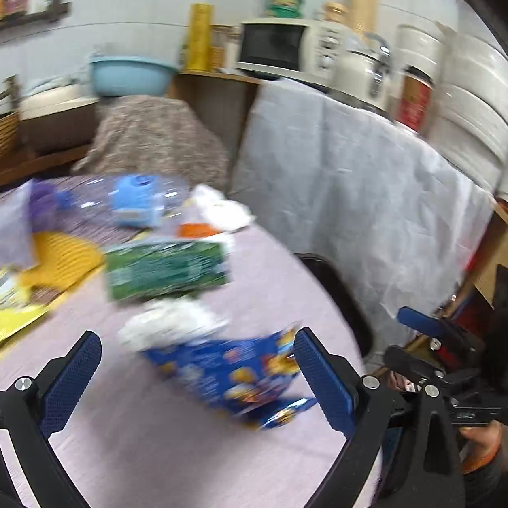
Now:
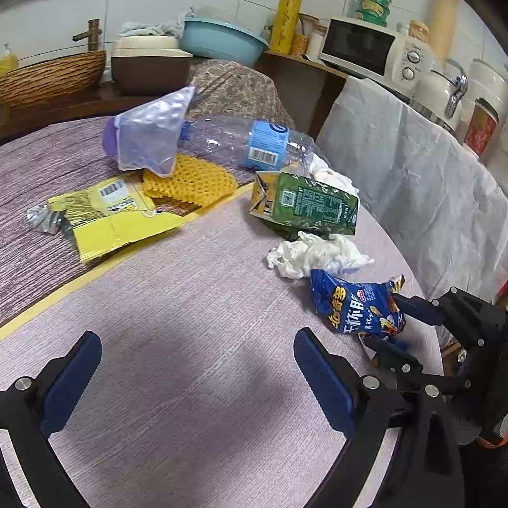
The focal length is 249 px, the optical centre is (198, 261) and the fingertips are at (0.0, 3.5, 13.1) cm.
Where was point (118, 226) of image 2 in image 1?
out of view
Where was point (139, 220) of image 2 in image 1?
[9, 317]
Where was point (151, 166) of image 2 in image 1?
[15, 262]
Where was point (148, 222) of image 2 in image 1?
[16, 317]
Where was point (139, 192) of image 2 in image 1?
[20, 282]
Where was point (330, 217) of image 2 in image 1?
[180, 278]
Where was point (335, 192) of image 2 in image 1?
[184, 249]
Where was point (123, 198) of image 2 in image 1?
[9, 290]
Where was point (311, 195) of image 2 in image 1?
[147, 265]
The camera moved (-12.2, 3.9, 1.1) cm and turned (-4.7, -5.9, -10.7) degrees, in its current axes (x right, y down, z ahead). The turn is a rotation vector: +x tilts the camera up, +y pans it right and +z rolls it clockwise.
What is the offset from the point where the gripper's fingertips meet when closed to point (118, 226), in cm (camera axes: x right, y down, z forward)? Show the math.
Match in image 1: out of view, so can't triangulate
Depth by eye ~ 19.0 cm
Right of the camera ~ -6.3 cm
Down from the camera ~ -2.9 cm
From the fingertips = (right, down, depth) - fingertips = (-6.3, -2.9, 19.0) - (0.0, 3.5, 13.1) = (-6.3, -6.4, 5.9) cm
Would the fingertips close on that exact spot? no
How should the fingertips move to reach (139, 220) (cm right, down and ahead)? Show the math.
Match in image 1: (9, 317)
Lens distortion: too large to triangulate
Depth by eye ~ 19.9 cm
Right of the camera = (x - centre x) * depth / focal length = (139 - 198) * 19.9 / 249 = -4.7 cm
Down from the camera = (y - centre y) * depth / focal length = (220 - 261) * 19.9 / 249 = -3.3 cm
From the fingertips = (right, down, depth) - fingertips = (-4.7, -3.3, 19.9) - (0.0, 3.5, 13.1) = (-4.7, -6.8, 6.8) cm
Would the fingertips close on that exact spot? no
